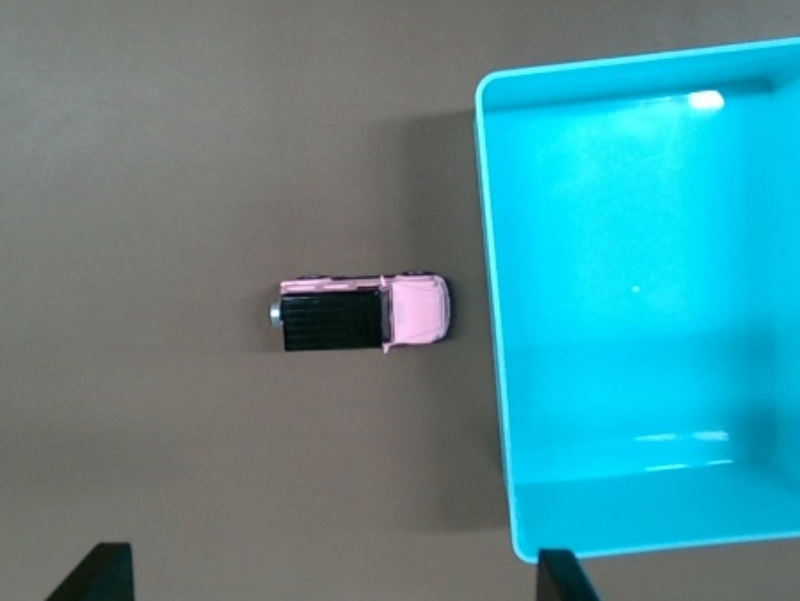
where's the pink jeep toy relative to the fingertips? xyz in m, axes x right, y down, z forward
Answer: (-0.036, -0.059, 0.331)
